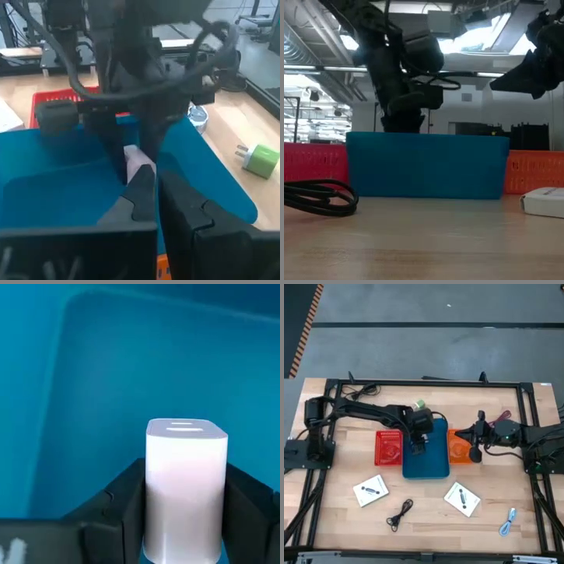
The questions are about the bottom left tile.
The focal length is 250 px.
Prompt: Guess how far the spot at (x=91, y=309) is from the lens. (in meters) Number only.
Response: 0.142

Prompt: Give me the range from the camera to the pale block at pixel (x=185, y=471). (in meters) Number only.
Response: 0.078

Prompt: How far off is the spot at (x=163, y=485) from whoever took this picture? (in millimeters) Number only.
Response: 79

